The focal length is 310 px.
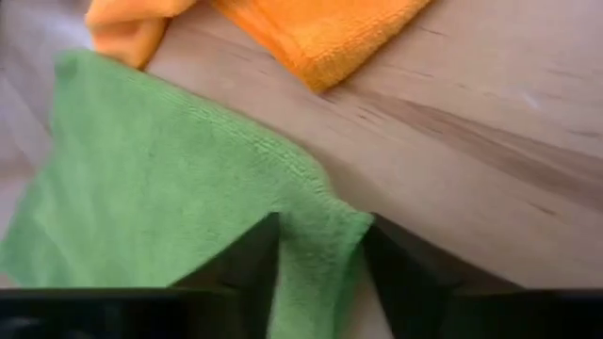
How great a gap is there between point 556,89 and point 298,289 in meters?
0.104

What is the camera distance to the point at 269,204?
12.9 centimetres

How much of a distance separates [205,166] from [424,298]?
119mm

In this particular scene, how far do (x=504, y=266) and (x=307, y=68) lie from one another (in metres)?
0.090

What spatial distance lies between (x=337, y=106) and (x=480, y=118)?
49 millimetres

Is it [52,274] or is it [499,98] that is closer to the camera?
[499,98]

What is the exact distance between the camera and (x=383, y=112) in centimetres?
10.9

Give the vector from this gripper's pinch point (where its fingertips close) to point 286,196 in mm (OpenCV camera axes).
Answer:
(-16, -8, 14)

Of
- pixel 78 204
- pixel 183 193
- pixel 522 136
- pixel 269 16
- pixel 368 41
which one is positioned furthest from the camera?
pixel 78 204

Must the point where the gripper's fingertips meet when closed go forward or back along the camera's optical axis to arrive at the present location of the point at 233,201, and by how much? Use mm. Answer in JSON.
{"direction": "forward", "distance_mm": 33}

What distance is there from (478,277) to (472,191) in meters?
0.036

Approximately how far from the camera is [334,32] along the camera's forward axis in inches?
4.37

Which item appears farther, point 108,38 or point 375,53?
point 108,38

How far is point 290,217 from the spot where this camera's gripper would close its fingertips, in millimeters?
18

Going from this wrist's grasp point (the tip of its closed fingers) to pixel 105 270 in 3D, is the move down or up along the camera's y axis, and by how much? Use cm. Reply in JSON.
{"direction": "down", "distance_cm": 4.7}

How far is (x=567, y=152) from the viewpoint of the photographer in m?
0.081

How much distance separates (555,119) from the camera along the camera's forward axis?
0.083 m

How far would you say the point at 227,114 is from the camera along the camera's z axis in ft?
0.493

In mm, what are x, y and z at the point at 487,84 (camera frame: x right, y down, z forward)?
(57, -27, 92)

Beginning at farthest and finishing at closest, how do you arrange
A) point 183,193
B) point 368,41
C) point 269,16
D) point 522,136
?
point 183,193 → point 269,16 → point 368,41 → point 522,136

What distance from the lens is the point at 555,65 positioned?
0.084 metres

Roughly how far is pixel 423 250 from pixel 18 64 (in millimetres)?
464

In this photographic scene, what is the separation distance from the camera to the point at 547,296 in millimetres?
38

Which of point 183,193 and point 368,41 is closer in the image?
point 368,41

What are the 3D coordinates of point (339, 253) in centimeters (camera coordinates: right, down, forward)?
(1.4, 2.8, 10.5)

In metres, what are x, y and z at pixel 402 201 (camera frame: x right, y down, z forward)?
(0.035, 0.010, 0.102)

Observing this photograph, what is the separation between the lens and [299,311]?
117 mm
